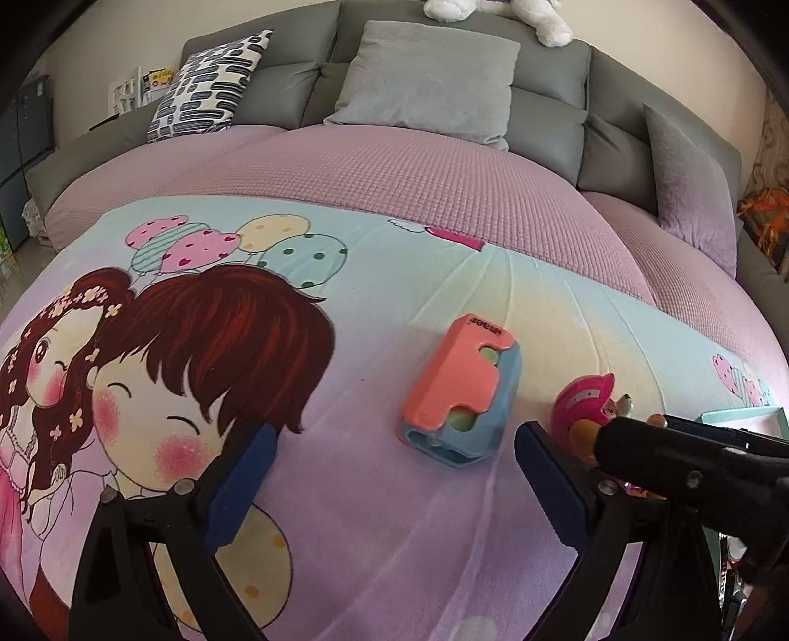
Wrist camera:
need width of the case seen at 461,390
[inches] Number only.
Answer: 1.6
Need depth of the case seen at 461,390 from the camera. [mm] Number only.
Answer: 116
